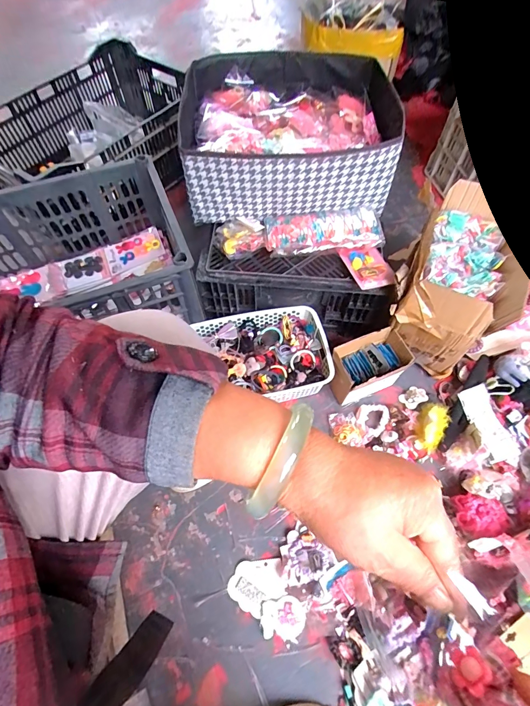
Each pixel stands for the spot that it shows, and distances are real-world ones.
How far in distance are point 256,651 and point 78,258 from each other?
906 mm

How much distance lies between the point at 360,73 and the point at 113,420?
87.6cm

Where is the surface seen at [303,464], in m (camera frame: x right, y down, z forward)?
(0.021, 0.061, 0.194)

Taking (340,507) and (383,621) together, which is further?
(383,621)

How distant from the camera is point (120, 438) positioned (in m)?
0.205

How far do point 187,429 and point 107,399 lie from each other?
2.04 inches

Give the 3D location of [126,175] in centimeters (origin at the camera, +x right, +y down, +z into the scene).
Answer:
(-31.6, -40.4, 80.3)

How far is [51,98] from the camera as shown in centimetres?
109.6

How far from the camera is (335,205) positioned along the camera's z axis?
72.3 cm

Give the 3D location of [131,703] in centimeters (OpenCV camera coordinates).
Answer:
(-20.0, 52.6, 53.0)

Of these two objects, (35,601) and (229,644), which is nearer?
(35,601)

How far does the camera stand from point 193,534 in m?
0.662

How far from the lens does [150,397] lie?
211 millimetres

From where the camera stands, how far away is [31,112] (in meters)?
1.107

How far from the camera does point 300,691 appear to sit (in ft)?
1.841

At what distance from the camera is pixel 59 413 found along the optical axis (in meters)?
0.209

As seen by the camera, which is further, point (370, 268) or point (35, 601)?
point (370, 268)

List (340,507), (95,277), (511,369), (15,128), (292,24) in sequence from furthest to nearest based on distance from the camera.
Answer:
(292,24)
(15,128)
(95,277)
(511,369)
(340,507)

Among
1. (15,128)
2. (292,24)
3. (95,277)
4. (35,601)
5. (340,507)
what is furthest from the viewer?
(292,24)

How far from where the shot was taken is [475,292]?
65.3 centimetres

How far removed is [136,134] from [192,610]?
113.2 centimetres

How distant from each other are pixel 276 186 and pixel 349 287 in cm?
24.1

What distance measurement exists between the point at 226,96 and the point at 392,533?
0.863 m
